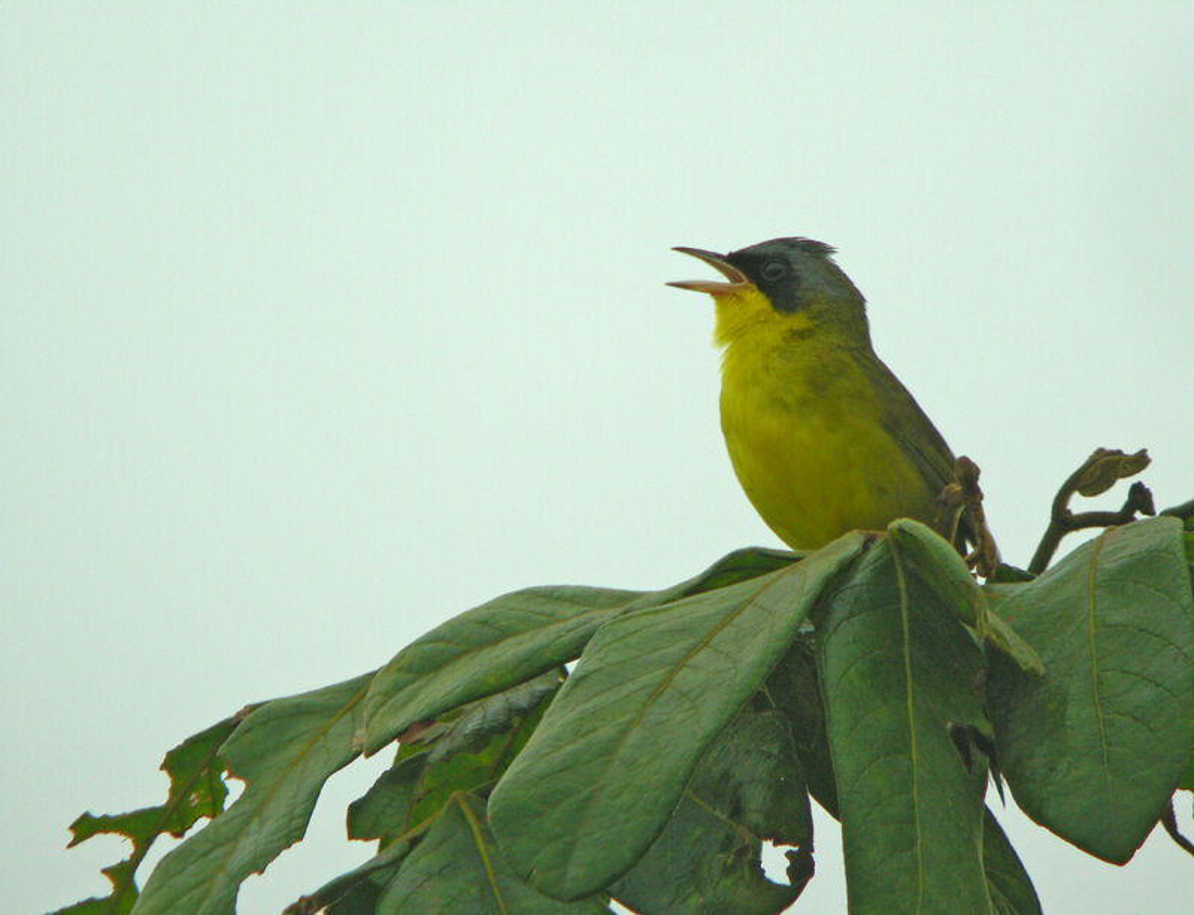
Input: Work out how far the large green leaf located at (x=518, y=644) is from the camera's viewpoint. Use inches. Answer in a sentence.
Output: Seen from the camera, the large green leaf located at (x=518, y=644) lies at a depth of 13.6 in.
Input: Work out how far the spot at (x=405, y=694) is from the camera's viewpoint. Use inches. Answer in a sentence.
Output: Seen from the camera, the spot at (x=405, y=694) lies at a depth of 13.6 in.
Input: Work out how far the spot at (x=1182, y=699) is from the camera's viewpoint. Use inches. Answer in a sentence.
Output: Seen from the camera, the spot at (x=1182, y=699) lies at a depth of 12.2 in.
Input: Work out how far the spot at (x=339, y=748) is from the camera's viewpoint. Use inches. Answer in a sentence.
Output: Seen from the camera, the spot at (x=339, y=748) lies at a depth of 14.0 in.
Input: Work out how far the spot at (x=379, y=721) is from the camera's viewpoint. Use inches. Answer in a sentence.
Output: Seen from the camera, the spot at (x=379, y=721) lies at a depth of 13.5 in.
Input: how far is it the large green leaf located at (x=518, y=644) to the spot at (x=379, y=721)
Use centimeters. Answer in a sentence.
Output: Measured point to point, the large green leaf located at (x=518, y=644) and the spot at (x=379, y=721) are 2.8 cm apart.
